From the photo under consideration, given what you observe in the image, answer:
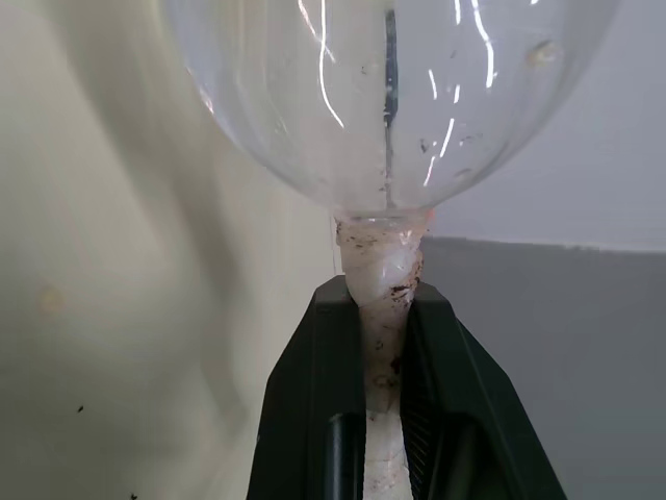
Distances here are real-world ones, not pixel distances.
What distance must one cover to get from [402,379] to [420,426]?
0.037ft

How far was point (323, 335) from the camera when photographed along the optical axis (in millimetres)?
68

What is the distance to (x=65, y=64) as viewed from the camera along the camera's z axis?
0.247 feet

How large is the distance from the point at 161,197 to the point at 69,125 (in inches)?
1.07

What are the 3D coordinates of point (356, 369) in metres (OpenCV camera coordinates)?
(0.004, 0.019, 0.063)

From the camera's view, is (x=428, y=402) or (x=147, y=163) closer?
(x=428, y=402)

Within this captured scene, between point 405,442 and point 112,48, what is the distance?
0.325ft

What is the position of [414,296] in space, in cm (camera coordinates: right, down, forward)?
(1.6, 0.9, 7.7)

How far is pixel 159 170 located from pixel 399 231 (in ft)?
0.20

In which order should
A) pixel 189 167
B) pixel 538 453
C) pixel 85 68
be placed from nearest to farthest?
pixel 538 453 < pixel 85 68 < pixel 189 167

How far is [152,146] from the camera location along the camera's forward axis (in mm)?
97

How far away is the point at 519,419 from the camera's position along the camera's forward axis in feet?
0.20

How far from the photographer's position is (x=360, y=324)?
0.07 meters

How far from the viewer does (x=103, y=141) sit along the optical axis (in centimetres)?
8.4

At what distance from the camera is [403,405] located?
2.99 inches

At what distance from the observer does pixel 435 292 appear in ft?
0.26

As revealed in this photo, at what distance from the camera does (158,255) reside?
0.328 ft

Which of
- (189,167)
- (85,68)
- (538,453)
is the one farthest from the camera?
(189,167)

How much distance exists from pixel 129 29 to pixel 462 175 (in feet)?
0.26

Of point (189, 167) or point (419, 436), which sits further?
point (189, 167)

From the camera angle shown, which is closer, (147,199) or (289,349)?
(289,349)

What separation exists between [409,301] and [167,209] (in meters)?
0.07

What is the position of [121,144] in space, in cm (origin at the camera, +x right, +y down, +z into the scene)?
(-4.5, -2.3, 8.9)
